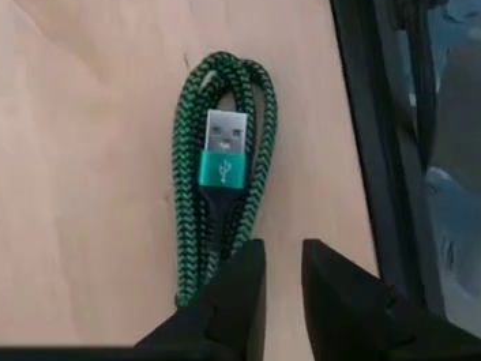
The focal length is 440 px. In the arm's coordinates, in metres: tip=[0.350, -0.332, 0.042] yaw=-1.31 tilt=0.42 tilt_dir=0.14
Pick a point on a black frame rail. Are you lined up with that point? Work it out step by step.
Black frame rail: pixel (379, 140)
Where the gripper would land: (270, 249)
Offset right in the picture ≈ 0.038 m
Offset up in the picture ≈ 0.037 m
Picture right, in the arm's axes = (cos(yaw), sin(yaw)) = (cos(-1.31), sin(-1.31)) = (0.258, -0.966)
Picture up, in the arm's axes = (-sin(yaw), cos(yaw)) = (0.966, 0.258)
Move = offset right × picture right + offset up × picture up = 0.038 × (0.258, -0.966) + 0.037 × (0.966, 0.258) = (0.046, -0.027) m
Goal = tip + move = (0.350, -0.332) + (0.046, -0.027) = (0.396, -0.359) m
Length of the move = √(0.046² + (-0.027)²) = 0.053 m
Lined up (within 0.02 m)? 0.053 ≥ 0.02, so no
